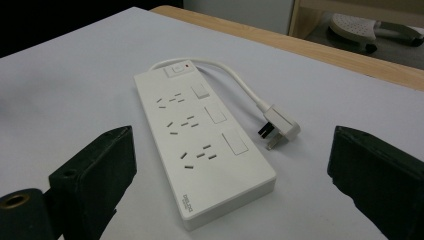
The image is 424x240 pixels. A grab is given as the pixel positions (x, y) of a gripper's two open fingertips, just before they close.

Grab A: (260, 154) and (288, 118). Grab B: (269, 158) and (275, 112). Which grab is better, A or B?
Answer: A

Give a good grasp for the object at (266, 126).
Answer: [[250, 125], [303, 151]]

